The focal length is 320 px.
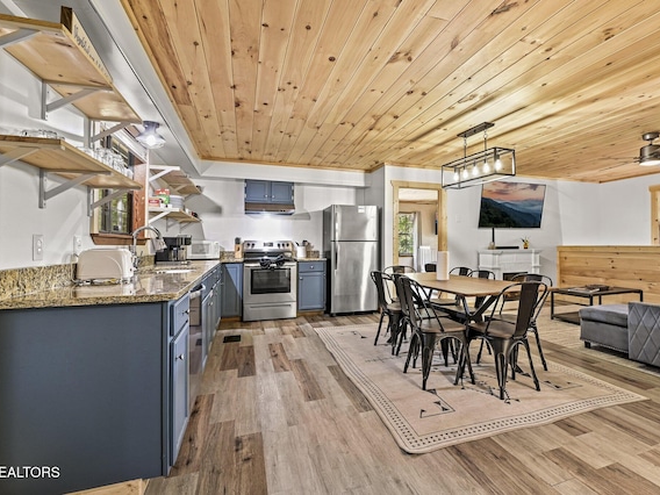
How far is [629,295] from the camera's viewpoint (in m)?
5.38

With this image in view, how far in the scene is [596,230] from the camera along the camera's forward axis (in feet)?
21.7

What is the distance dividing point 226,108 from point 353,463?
3.05 metres

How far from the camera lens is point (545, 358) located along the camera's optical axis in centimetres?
320

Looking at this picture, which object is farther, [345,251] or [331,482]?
[345,251]

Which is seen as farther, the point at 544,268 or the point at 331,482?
the point at 544,268

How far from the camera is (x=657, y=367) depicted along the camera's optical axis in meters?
2.93

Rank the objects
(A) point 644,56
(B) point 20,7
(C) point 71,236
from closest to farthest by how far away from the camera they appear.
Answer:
(B) point 20,7 < (C) point 71,236 < (A) point 644,56

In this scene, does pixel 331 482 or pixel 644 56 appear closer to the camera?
pixel 331 482

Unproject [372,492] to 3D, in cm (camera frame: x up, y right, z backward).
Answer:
(-115, 20, -148)

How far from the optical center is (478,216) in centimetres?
573

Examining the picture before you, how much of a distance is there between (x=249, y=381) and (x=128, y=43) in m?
2.49

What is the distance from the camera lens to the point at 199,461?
5.53ft

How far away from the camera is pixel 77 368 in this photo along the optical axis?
137 cm

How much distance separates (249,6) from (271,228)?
3845 millimetres

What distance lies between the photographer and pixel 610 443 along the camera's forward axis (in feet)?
6.01

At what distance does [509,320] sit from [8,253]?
338cm

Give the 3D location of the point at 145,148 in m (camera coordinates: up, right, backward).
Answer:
(1.01, -1.87, -3.18)

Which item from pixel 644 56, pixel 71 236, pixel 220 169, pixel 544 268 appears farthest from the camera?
pixel 544 268

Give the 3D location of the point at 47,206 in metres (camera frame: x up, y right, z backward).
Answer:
(0.22, -1.48, -1.63)

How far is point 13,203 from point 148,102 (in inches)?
48.0

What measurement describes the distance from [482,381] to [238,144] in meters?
3.82

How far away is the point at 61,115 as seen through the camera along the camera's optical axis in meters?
1.68
